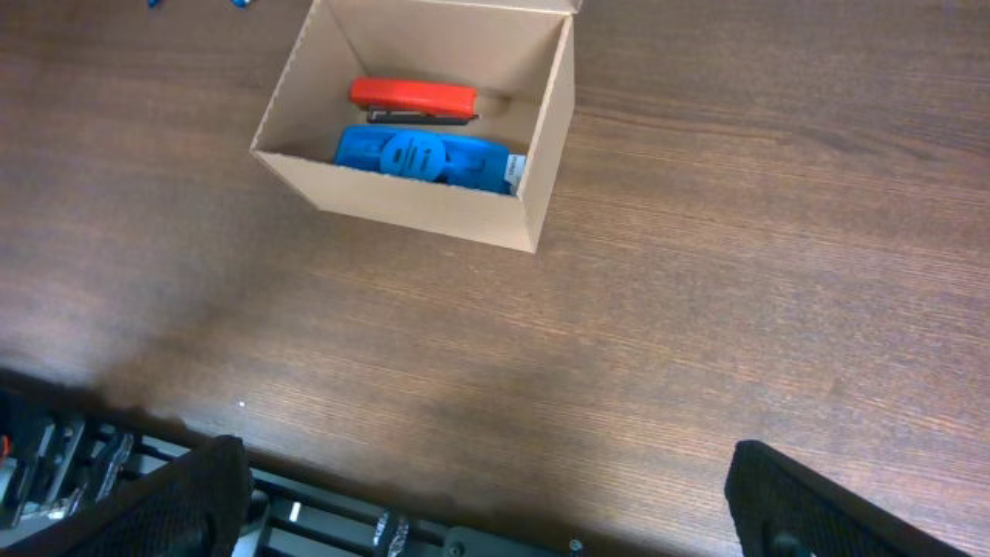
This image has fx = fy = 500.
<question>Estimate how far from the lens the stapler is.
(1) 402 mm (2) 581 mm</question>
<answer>(1)</answer>
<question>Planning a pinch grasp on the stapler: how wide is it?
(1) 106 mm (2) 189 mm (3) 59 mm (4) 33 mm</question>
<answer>(4)</answer>
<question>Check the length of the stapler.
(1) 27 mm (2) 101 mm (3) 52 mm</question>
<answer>(2)</answer>
